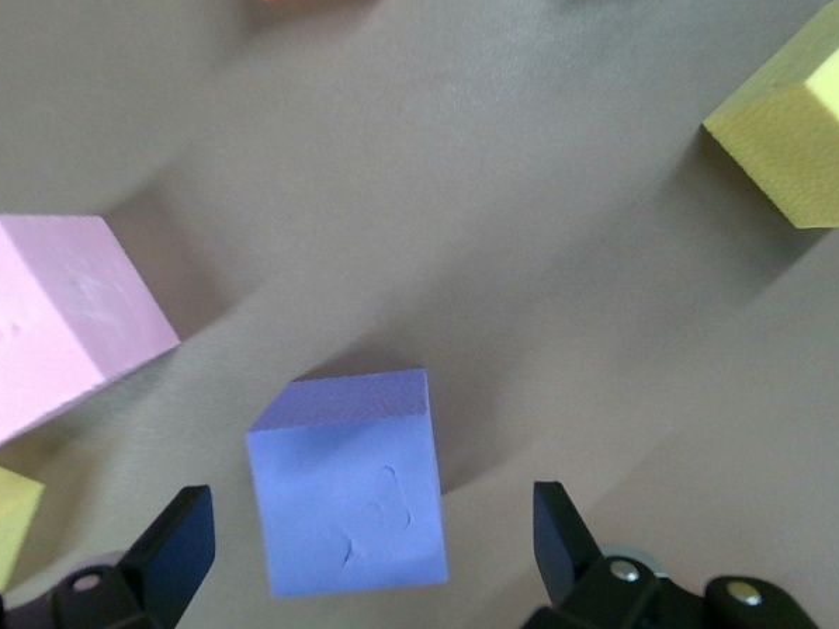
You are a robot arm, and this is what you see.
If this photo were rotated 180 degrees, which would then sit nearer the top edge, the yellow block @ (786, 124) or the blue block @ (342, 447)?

the blue block

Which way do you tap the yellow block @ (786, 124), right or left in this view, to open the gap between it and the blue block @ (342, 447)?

right

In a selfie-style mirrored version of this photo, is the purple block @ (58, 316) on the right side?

yes

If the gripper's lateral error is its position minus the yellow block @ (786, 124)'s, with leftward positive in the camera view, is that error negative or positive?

positive

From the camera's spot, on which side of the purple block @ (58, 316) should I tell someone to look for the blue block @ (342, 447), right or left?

right

